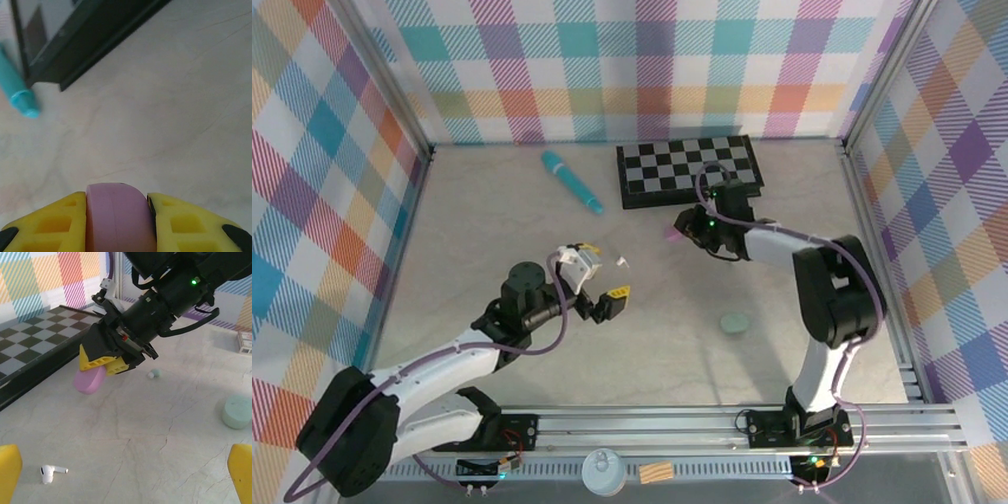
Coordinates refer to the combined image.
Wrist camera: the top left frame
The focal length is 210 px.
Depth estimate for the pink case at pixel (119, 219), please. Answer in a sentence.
Along the camera's viewing axis, the pink case at pixel (119, 219) is 66 mm out.

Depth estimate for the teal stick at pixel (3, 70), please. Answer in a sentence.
Along the camera's viewing axis, the teal stick at pixel (3, 70) is 292 mm out.

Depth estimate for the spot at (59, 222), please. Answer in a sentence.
Along the camera's viewing axis, the spot at (59, 222) is 68 mm out.

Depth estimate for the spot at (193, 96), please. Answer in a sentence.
Along the camera's viewing axis, the spot at (193, 96) is 132 mm out.

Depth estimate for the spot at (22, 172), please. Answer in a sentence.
Along the camera's viewing axis, the spot at (22, 172) is 332 mm out.

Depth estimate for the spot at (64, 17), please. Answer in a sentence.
Along the camera's viewing axis, the spot at (64, 17) is 152 mm out.

